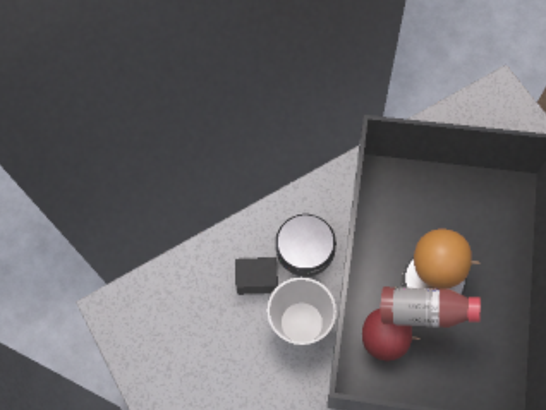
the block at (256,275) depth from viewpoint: 1135 mm
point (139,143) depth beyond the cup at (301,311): 281 mm
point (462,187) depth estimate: 1207 mm
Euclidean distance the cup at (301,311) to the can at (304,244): 94 mm
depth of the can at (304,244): 1153 mm
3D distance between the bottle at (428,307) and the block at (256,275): 241 mm
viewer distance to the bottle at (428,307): 1026 mm
